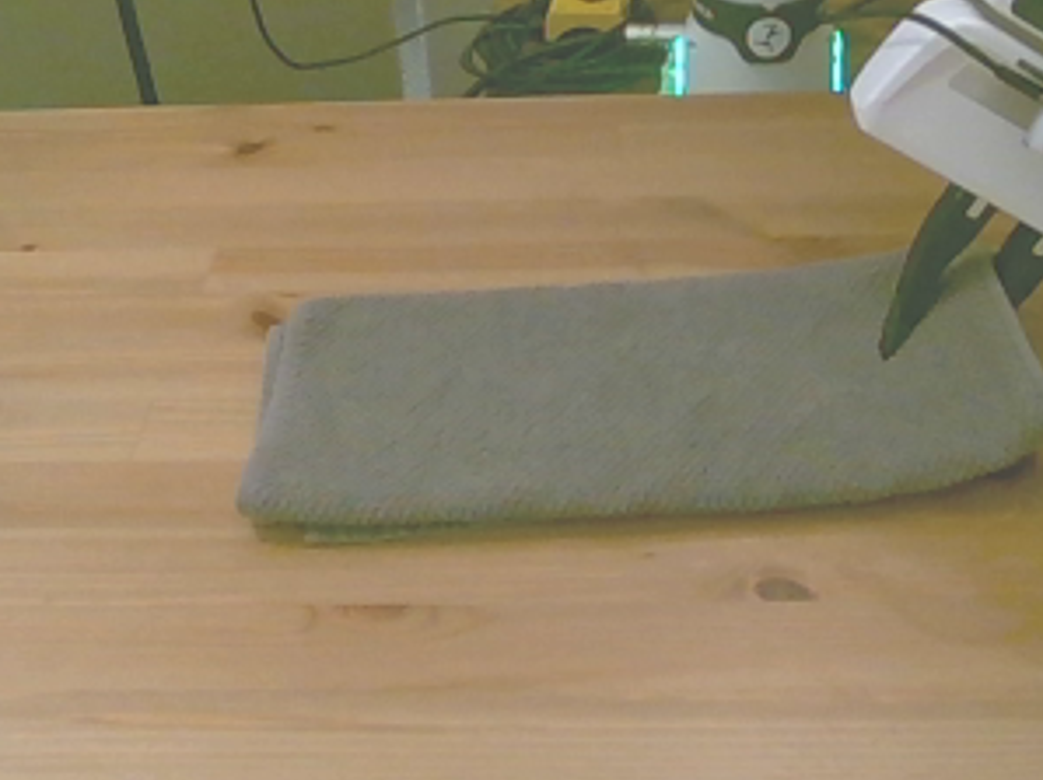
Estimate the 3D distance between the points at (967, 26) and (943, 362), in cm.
18.0
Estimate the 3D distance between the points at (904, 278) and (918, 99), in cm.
10.2
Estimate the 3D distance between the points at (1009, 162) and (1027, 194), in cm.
1.9
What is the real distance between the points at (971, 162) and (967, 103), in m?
0.030
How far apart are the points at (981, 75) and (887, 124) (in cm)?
4.8
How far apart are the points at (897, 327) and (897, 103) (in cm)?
12.1
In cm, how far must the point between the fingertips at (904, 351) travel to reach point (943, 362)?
2.1
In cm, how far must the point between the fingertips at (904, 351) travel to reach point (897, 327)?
2.3
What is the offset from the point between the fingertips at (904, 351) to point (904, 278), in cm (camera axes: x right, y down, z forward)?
-0.4, -3.9, -1.6
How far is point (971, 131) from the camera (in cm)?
64.9
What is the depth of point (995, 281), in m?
0.685
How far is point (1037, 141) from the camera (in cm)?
64.9
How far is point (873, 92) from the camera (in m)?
0.644
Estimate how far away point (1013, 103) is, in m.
0.645
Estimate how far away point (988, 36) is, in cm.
62.3
